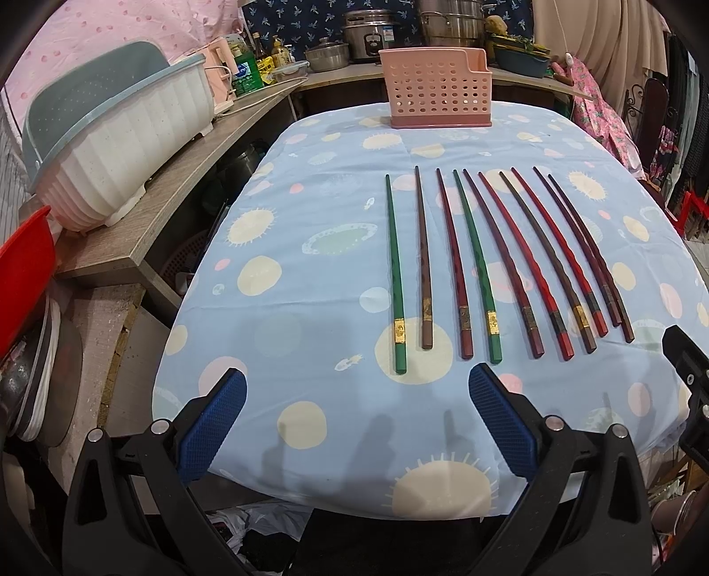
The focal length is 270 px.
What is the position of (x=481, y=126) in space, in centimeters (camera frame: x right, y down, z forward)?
(22.4, -28.5, 38.2)

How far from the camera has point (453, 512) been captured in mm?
115

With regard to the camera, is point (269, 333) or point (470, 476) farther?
point (269, 333)

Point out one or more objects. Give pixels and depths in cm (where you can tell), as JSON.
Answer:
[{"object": "blue patterned tablecloth", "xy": [310, 311], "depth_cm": 22.3}, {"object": "wooden shelf", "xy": [146, 230], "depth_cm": 25.0}, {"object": "green chopsticks", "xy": [396, 275], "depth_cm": 22.6}, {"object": "pink perforated utensil holder", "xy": [436, 90], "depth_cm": 34.9}, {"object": "white dish-drainer tub", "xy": [129, 145]}]

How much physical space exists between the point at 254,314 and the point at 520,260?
9.59 inches

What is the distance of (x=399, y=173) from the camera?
32.0cm

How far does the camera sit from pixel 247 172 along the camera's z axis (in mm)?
680

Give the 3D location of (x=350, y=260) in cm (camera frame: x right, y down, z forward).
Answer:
(-0.5, -2.5, 24.8)

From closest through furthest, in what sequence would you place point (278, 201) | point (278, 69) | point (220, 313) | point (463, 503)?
point (463, 503) → point (220, 313) → point (278, 201) → point (278, 69)

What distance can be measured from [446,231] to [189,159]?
43.3 centimetres

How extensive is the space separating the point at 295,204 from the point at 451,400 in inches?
10.76

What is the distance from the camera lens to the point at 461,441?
141mm

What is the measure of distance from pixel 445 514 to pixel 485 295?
16.2 cm

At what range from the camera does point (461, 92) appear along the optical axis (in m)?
0.345

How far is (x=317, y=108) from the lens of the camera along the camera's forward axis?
2.859 ft

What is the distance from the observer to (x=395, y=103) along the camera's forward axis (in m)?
0.383

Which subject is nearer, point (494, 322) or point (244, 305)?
point (494, 322)

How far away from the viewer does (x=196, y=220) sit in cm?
71.0
